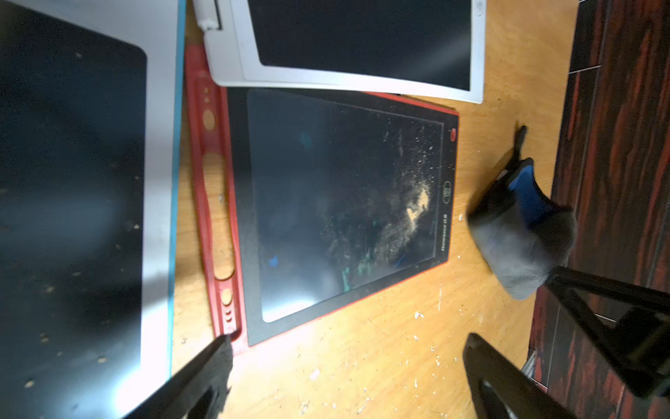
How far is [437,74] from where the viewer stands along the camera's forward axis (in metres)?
0.20

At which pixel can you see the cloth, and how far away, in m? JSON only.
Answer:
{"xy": [525, 246], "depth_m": 0.266}

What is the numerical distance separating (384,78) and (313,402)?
0.22 metres

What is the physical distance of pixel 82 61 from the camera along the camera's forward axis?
8.1 cm

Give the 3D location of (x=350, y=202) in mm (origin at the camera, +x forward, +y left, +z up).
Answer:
(164, -7, 5)

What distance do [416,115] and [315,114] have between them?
0.10m

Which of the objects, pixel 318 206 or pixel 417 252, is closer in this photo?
pixel 318 206

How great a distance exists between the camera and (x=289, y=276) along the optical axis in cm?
14.3

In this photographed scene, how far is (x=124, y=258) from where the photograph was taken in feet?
0.31

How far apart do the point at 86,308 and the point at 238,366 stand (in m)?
0.08

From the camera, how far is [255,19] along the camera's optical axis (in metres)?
0.11

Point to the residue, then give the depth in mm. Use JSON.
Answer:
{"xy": [412, 207], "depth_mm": 209}

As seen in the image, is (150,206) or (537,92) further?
(537,92)

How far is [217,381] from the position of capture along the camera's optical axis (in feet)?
0.28

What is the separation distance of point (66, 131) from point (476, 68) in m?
0.30

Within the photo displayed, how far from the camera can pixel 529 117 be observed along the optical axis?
0.35m

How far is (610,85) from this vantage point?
0.43 meters

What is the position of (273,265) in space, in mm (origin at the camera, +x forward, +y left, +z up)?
(136, 39, -29)

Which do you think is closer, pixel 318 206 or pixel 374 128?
pixel 318 206
